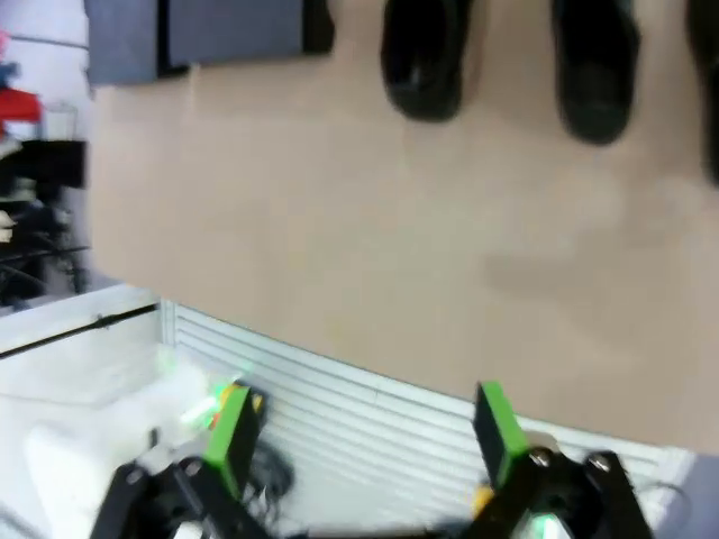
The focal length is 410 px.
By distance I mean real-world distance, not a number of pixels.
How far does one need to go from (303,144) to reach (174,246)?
0.276 meters

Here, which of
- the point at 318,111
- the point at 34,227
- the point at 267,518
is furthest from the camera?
the point at 34,227

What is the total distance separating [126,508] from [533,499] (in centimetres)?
9.7

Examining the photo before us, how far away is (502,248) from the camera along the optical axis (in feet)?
1.274

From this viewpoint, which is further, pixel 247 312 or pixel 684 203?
pixel 247 312

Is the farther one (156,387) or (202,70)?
(156,387)

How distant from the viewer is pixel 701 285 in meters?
0.303

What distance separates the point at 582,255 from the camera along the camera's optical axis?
0.355m

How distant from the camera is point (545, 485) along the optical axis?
8.3cm

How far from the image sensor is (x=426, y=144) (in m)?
0.400

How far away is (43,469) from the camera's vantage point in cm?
48.0

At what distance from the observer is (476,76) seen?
363 mm

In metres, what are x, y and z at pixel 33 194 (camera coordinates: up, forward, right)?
(0.345, 1.273, -1.350)

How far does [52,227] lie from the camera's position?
2.258 meters

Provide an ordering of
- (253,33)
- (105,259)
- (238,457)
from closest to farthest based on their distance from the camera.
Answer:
(238,457) → (253,33) → (105,259)

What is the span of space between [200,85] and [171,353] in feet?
1.948

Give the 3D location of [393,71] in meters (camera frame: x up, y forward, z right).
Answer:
(0.176, 0.316, 0.029)

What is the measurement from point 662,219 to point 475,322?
0.223m

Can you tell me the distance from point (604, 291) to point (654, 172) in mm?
128

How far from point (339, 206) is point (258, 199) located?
0.116 m

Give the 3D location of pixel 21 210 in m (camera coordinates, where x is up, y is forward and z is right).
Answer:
(0.280, 1.253, -1.398)

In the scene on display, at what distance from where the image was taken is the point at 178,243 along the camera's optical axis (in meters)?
0.580

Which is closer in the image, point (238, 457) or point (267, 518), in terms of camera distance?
point (238, 457)
